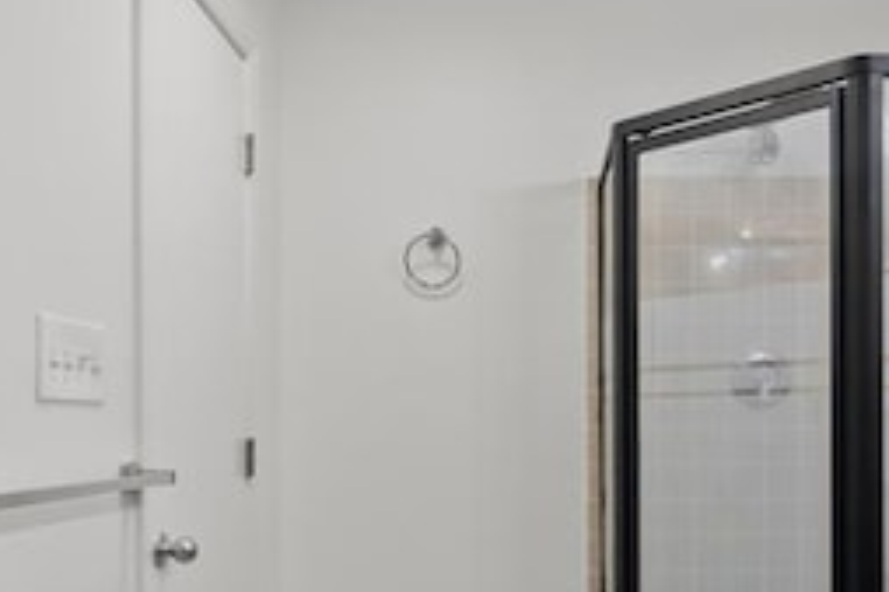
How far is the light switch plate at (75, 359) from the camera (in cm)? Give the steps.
Edges: (70, 317), (70, 405)
Real span ≈ 13.1 cm
Span in pixels = 405 − 317 = 88 px
Focal length ≈ 1000 px
Depth = focal length × real span ÷ span in pixels = 1000 × 13.1 ÷ 88 = 148.9 cm
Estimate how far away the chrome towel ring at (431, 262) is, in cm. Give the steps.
Edges: (431, 226), (431, 298)
Real span ≈ 20.3 cm
Span in pixels = 298 − 226 = 72 px
Depth = focal length × real span ÷ span in pixels = 1000 × 20.3 ÷ 72 = 281.9 cm
